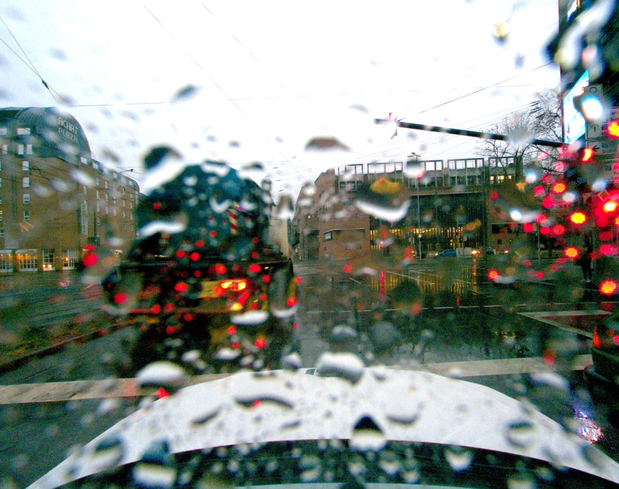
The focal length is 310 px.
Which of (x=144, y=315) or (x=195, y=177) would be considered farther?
(x=195, y=177)

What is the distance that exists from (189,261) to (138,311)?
115cm

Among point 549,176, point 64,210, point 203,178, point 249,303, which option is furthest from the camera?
point 64,210

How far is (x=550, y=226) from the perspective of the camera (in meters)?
12.6

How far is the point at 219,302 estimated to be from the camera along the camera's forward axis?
5572mm

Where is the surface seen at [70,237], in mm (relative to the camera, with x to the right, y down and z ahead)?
(-41365, -1131, 56842)

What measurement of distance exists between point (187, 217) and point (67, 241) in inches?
2575

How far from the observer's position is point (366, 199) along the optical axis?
6609cm

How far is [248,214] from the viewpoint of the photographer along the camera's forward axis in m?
6.59

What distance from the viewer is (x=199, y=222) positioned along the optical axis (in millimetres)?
6337

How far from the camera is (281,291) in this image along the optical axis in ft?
33.1

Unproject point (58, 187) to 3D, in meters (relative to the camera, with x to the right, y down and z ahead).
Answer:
(-42.71, -9.49, 55.97)

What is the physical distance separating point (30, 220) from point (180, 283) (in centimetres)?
6703

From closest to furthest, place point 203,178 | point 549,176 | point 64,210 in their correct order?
point 203,178 < point 549,176 < point 64,210

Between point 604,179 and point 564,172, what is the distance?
52.1 inches

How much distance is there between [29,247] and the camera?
2182 inches

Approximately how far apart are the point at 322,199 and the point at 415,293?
41.7 m

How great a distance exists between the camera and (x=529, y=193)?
13.0m

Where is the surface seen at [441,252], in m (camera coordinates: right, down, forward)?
(19.72, 1.25, 45.56)

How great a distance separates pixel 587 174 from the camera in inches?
459

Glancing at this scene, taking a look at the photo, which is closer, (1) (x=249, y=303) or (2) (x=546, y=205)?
(1) (x=249, y=303)

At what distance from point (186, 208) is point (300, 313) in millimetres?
3629
